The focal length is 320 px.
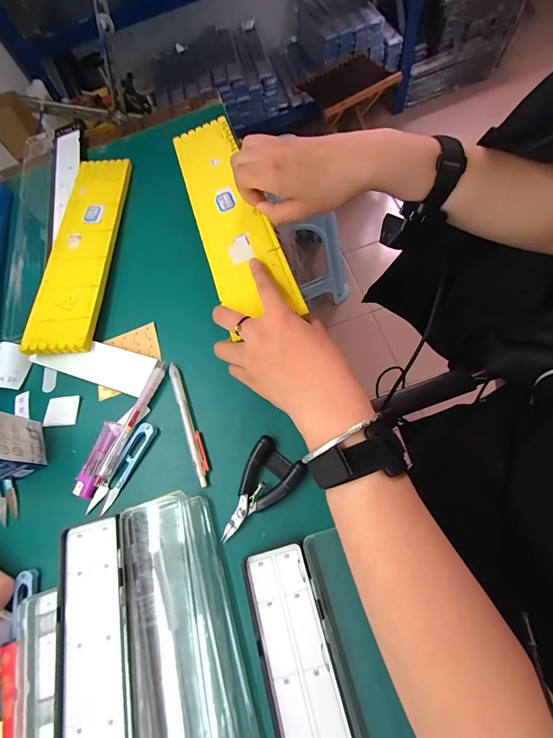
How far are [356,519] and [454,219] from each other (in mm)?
316

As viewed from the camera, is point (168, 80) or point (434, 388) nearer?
point (434, 388)

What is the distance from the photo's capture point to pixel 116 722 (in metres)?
0.24

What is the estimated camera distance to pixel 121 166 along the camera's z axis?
1.710ft

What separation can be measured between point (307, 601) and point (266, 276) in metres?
0.29

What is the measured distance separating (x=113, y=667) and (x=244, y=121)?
1.85 metres

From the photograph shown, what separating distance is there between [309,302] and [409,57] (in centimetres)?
143.1

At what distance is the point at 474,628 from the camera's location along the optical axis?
0.17 meters

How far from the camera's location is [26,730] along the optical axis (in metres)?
0.26

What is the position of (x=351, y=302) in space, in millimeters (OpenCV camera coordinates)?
(300, -264, 1281)

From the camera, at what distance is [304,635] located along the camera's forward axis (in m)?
0.26

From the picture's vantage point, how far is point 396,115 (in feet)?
5.82

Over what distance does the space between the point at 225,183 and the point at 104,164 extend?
0.882 ft

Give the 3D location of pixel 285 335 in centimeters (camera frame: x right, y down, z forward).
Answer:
(0.7, -2.8, 27.2)

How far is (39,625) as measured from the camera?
0.954 feet

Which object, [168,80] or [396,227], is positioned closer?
[396,227]

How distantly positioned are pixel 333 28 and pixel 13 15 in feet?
3.99

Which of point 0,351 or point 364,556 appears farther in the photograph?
point 0,351

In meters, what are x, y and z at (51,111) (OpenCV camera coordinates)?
(-0.592, -0.677, 0.846)

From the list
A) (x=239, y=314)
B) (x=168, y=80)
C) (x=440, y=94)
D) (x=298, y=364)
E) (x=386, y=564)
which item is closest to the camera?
(x=386, y=564)

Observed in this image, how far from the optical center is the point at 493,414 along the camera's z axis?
0.38 meters

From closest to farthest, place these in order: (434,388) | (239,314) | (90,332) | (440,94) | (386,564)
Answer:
1. (386,564)
2. (239,314)
3. (90,332)
4. (434,388)
5. (440,94)

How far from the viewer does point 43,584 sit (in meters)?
0.31
